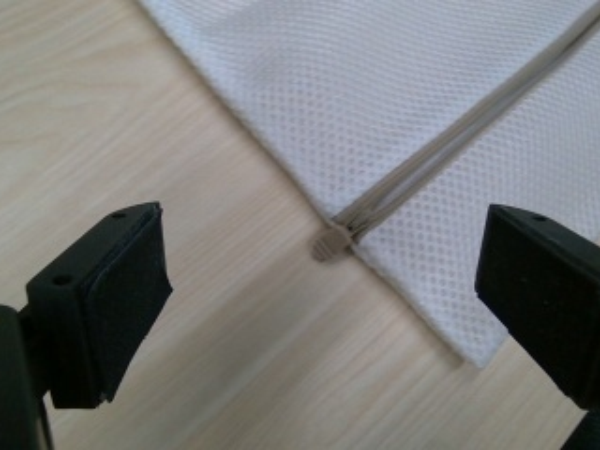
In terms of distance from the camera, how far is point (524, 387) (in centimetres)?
17.5

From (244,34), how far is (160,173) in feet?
0.265

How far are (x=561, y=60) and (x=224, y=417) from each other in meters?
0.247

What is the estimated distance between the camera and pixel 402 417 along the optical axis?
0.534ft

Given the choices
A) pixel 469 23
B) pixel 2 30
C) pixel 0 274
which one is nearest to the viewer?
pixel 0 274

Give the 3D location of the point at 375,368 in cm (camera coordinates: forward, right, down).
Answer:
(16.6, 3.1, 5.9)

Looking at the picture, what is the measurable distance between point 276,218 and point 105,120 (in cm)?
8.4

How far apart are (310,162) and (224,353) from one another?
0.089 m

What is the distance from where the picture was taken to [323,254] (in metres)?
0.174

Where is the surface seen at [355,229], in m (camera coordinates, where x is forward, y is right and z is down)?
(0.179, 0.024, 0.002)

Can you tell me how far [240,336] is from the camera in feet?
0.524

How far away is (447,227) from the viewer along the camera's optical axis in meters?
0.187

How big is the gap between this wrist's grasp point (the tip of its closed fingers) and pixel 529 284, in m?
0.049

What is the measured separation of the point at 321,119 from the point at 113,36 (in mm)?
102

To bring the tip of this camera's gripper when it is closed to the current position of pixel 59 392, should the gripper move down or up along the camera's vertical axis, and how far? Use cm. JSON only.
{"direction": "down", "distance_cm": 2.8}

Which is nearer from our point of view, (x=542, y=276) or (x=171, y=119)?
(x=542, y=276)

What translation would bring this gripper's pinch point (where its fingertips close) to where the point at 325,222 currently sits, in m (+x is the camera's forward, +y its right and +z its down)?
(0.066, 0.003, -0.003)

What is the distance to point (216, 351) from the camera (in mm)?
157

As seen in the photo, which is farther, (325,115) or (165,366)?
(325,115)

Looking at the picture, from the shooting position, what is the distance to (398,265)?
6.99 inches

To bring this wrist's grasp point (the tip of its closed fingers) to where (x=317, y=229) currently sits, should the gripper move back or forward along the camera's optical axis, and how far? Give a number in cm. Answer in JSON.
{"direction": "forward", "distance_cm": 6.5}

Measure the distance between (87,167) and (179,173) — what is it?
0.121ft

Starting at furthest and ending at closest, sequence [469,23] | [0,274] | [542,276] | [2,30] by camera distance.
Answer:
[469,23] → [2,30] → [0,274] → [542,276]

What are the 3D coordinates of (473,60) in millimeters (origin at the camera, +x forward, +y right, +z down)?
(213, 91, -86)

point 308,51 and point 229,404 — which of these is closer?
point 229,404

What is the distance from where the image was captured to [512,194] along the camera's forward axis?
197 mm

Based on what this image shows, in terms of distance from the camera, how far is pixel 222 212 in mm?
171
